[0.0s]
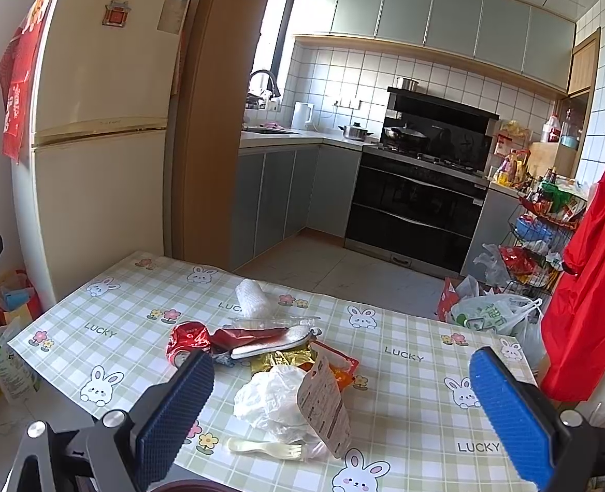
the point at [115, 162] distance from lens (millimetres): 812
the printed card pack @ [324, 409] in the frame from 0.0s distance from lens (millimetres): 430
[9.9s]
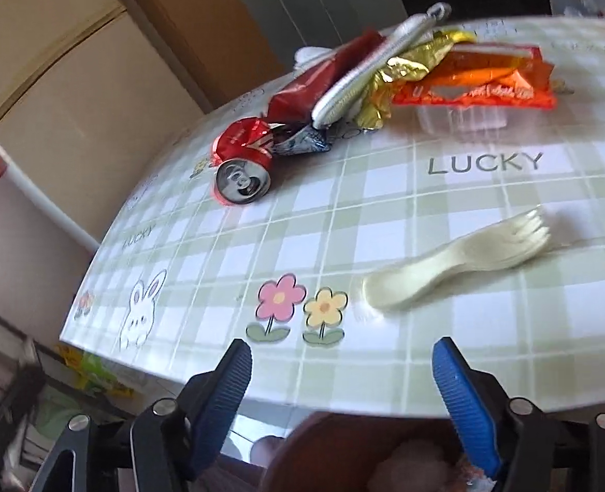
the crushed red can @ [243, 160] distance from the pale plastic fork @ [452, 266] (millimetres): 211
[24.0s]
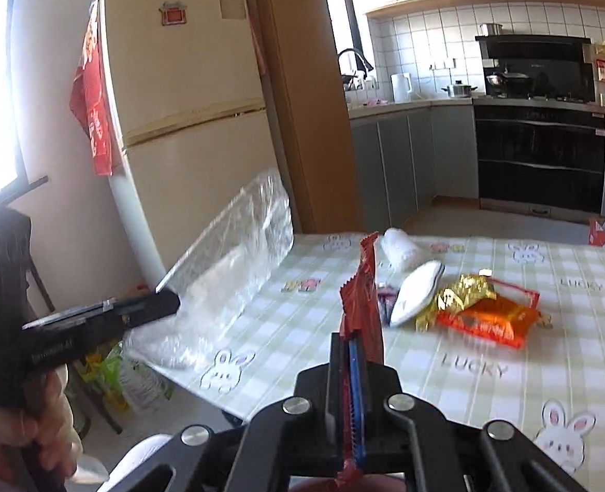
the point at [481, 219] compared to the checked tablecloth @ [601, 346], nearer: checked tablecloth @ [601, 346]
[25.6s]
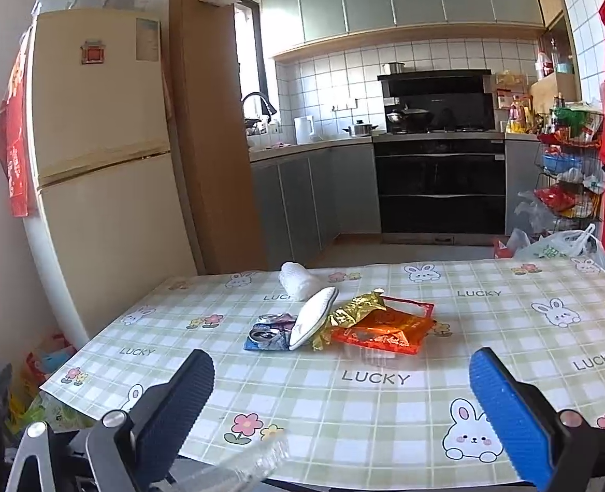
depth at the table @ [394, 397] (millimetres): 363
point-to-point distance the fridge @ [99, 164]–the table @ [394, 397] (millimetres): 891
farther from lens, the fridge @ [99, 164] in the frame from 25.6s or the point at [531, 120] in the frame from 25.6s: point at [531, 120] in the frame from 25.6s
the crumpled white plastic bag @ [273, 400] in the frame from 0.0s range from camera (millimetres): 415
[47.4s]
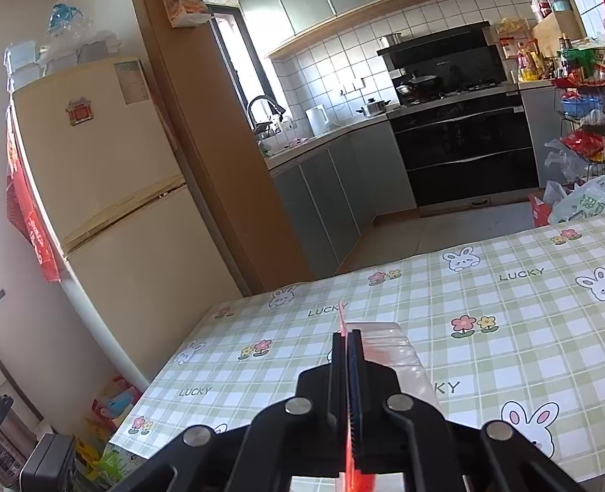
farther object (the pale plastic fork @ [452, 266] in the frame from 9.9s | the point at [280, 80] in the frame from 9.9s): point at [280, 80] in the frame from 9.9s
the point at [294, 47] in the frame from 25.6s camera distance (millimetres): 2333
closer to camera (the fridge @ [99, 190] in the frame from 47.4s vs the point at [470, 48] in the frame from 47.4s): fridge @ [99, 190] in the frame from 47.4s
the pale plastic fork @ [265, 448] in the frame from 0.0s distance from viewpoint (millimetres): 414
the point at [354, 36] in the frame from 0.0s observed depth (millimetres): 2116
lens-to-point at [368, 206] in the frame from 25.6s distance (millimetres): 2300
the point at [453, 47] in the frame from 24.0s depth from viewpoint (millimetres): 2060
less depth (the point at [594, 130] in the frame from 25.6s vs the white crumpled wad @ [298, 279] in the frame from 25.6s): white crumpled wad @ [298, 279] in the frame from 25.6s
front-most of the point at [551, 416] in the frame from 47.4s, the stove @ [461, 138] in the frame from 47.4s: point at [551, 416] in the frame from 47.4s
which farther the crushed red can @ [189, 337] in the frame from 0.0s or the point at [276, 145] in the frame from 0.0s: point at [276, 145] in the frame from 0.0s
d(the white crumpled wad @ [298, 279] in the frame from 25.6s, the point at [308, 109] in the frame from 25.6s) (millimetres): 2533
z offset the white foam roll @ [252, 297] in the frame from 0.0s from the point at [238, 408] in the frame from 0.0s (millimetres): 303
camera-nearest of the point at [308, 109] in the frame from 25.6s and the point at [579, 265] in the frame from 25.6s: point at [579, 265] in the frame from 25.6s
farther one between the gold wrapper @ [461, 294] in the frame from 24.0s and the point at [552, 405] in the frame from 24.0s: gold wrapper @ [461, 294] in the frame from 24.0s
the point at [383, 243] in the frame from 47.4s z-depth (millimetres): 2063
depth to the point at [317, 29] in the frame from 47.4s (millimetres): 2112
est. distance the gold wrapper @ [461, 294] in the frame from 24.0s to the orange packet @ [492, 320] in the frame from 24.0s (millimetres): 58
